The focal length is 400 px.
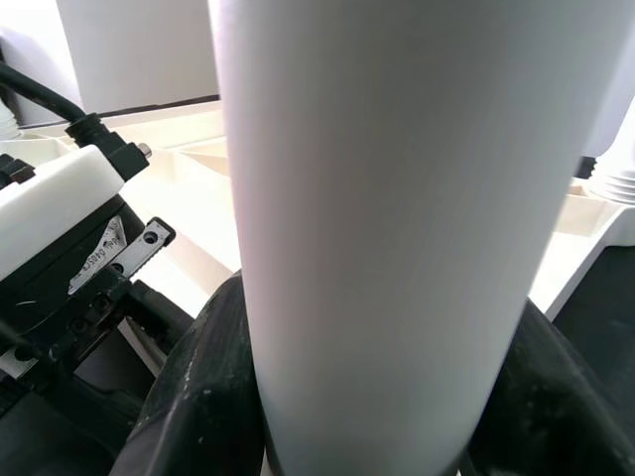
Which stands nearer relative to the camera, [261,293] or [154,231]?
[261,293]

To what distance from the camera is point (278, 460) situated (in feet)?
0.206

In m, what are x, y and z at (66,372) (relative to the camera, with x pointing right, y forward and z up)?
(-0.090, 0.147, -0.052)

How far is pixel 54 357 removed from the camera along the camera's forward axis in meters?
0.138

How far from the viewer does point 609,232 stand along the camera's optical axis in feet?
1.006

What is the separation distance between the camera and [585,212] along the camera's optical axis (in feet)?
1.024

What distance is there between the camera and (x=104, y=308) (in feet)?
0.487

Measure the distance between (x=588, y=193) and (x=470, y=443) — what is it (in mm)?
324

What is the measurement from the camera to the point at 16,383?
0.142 m

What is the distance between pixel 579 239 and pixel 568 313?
9.3cm

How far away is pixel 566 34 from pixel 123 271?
0.158 metres

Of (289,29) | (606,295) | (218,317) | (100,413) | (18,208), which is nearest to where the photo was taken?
(289,29)

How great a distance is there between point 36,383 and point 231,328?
12.2cm

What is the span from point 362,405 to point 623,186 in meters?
0.341

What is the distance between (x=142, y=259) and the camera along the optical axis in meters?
0.162

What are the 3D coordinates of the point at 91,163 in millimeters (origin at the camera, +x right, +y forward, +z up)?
(-62, 113, 19)

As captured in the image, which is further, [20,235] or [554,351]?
[20,235]

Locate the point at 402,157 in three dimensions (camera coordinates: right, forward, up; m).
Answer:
(0.010, 0.047, 0.009)

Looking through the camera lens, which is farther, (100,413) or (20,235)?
(100,413)

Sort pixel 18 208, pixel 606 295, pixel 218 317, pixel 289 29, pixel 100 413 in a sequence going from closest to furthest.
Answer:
pixel 289 29 < pixel 218 317 < pixel 18 208 < pixel 100 413 < pixel 606 295

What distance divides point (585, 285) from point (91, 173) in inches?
11.91

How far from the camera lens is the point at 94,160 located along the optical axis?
11.4 centimetres

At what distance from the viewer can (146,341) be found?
18.2cm
